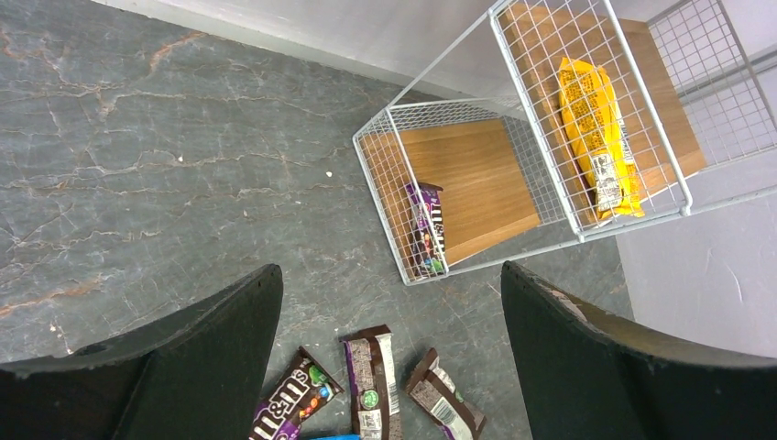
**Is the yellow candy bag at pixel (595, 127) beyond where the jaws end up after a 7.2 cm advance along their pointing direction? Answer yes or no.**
yes

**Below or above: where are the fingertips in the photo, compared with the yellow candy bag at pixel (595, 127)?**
below

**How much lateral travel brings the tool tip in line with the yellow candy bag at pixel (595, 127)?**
right by 15.4 cm

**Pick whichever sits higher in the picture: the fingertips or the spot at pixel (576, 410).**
the fingertips

